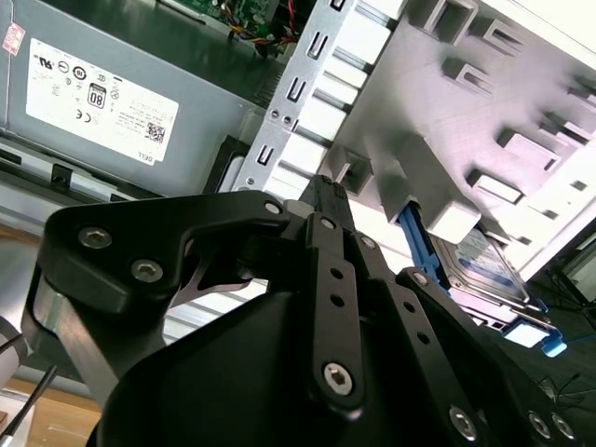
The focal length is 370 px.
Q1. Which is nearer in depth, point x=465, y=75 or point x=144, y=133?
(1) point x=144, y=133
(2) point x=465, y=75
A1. 1

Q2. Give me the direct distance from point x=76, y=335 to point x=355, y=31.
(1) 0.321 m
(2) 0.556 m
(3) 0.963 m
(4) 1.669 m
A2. 1

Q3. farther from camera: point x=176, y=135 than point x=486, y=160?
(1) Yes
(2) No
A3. 2

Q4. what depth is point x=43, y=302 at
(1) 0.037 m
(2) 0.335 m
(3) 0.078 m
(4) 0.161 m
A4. 3

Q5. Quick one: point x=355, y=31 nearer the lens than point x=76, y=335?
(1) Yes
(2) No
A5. 2

